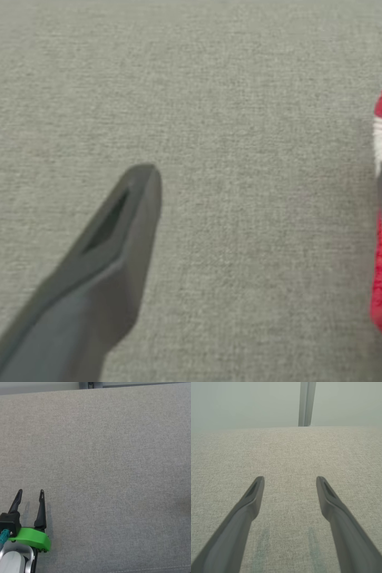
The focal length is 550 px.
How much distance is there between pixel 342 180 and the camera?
209 mm

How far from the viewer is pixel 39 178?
0.709ft

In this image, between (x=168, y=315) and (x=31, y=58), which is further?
(x=31, y=58)

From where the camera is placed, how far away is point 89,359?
8.0 cm

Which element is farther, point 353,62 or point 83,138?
point 353,62

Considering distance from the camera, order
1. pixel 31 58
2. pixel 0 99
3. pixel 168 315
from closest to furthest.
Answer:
pixel 168 315
pixel 0 99
pixel 31 58

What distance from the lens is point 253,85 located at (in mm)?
253

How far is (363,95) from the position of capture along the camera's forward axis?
246 mm

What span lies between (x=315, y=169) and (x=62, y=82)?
0.13 m

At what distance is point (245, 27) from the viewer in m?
0.29

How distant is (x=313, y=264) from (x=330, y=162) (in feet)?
0.17

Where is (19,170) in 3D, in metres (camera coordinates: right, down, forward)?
(-0.065, -0.008, 0.219)

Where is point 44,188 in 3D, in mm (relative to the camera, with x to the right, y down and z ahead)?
(-53, -1, 212)

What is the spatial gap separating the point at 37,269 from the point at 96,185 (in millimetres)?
39

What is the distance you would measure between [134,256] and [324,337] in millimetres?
96

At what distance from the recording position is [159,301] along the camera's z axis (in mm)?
178

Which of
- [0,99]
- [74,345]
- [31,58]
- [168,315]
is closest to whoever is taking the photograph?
[74,345]

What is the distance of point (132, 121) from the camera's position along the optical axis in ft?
0.78

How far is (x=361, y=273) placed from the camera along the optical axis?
0.18m

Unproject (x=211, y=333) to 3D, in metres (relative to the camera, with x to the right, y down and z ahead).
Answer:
(0.007, 0.043, 0.170)

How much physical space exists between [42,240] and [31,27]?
15.5cm

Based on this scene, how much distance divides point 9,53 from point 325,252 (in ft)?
0.62
